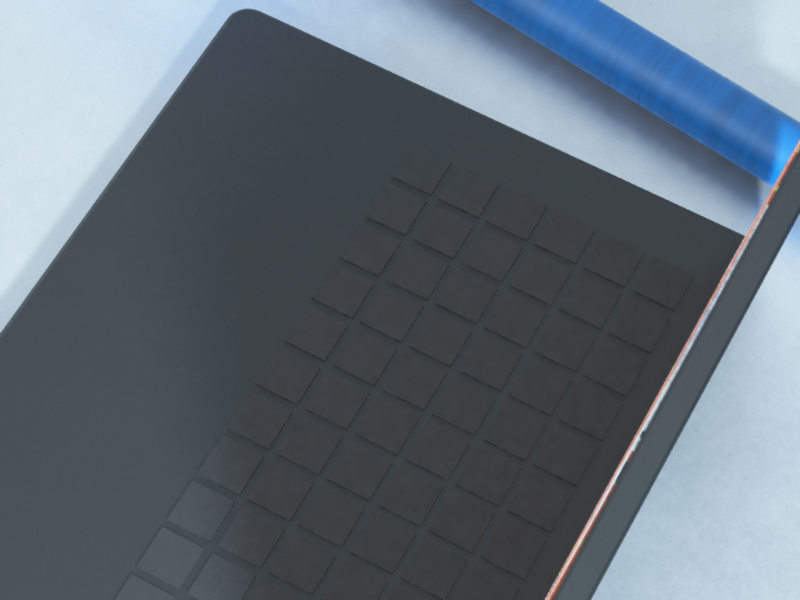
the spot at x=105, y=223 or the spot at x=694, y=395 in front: The spot at x=694, y=395
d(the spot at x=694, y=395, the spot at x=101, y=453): 261 mm
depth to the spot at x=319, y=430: 785 mm
